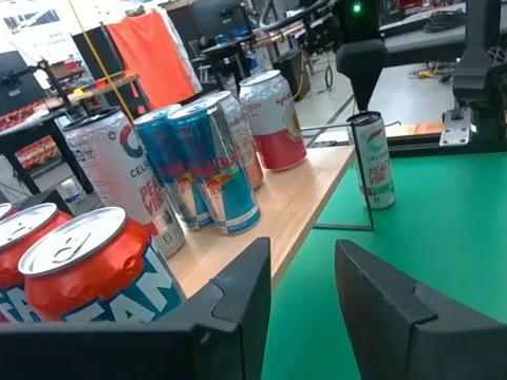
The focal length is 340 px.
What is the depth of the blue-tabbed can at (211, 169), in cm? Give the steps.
True size ≈ 4.7 cm
Edges: (195, 176), (238, 158)
Size in the image = √((238 - 195)² + (176 - 158)²) = 47 px
Depth = focal length × true size / size in the image = 340 × 4.7 / 47 = 34.0 cm
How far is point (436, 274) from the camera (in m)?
0.424
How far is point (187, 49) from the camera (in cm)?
503.0
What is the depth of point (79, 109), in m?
3.306
